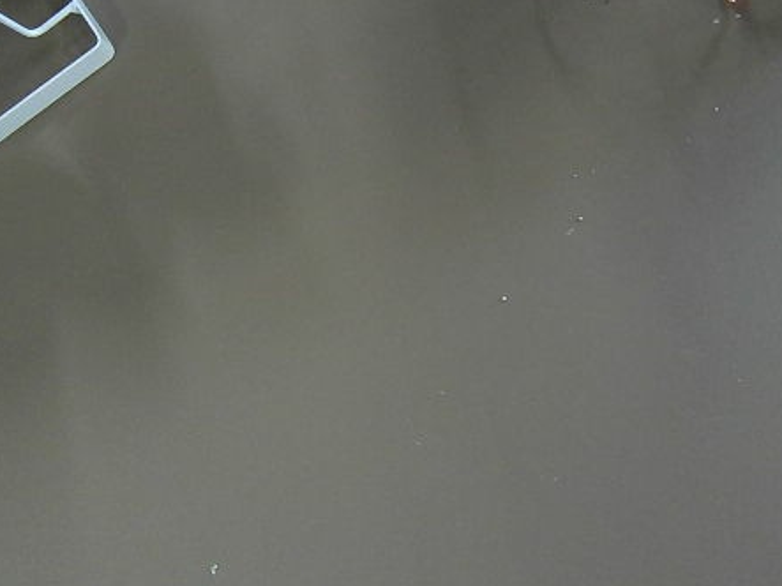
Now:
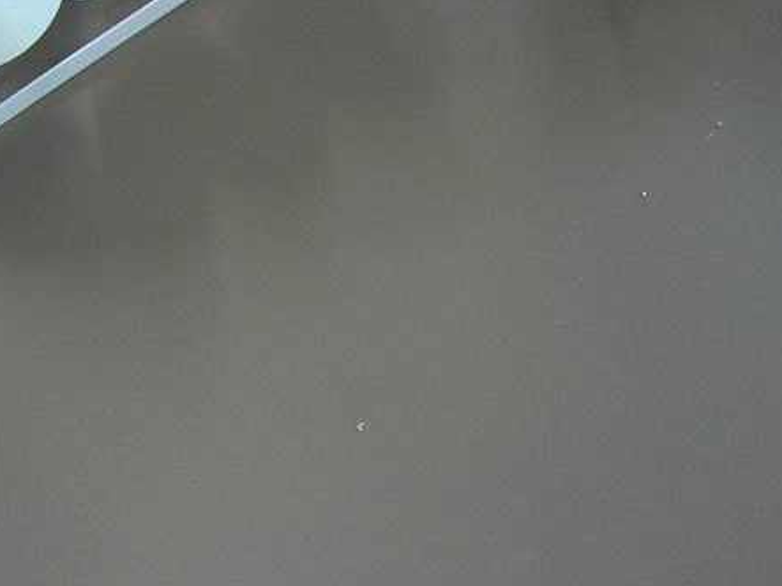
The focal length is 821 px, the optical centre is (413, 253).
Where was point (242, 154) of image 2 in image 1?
[88, 277]
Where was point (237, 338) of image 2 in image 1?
[86, 473]
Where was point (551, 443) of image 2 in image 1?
[417, 575]
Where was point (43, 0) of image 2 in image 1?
out of view
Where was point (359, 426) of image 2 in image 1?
[212, 569]
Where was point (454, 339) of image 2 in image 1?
[311, 465]
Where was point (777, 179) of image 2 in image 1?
[645, 273]
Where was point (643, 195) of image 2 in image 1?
[503, 298]
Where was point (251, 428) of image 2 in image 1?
[102, 570]
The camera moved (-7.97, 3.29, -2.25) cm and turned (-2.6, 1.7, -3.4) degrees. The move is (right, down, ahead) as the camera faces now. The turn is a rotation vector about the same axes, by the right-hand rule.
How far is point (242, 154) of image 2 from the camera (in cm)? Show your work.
Same point in image 1: (88, 277)
Lens distortion: small
With the camera's turn undone = (88, 277) rotated by (2.6, -1.7, 3.4) degrees = (60, 220)
Disparity in x = 60 - 242 = -182 px
Pixels from centre = 60 - 413 = -353 px
Depth = (focal length * move right - pixels from centre * move ahead) / disparity = (821 * (-7.97) - (-353) * (-2.25)) / (-182) = (-6543.37 - 794.25) / (-182) = -7337.62 / (-182) = 40.3 cm
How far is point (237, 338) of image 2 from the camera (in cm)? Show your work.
Same point in image 1: (86, 473)
Lens distortion: small
With the camera's turn undone = (86, 473) rotated by (2.6, -1.7, 3.4) degrees = (50, 416)
Disparity in x = 50 - 237 = -187 px
Pixels from centre = 50 - 413 = -363 px
Depth = (focal length * move right - pixels from centre * move ahead) / disparity = (821 * (-7.97) - (-363) * (-2.25)) / (-187) = (-6543.37 - 816.75) / (-187) = -7360.12 / (-187) = 39.4 cm
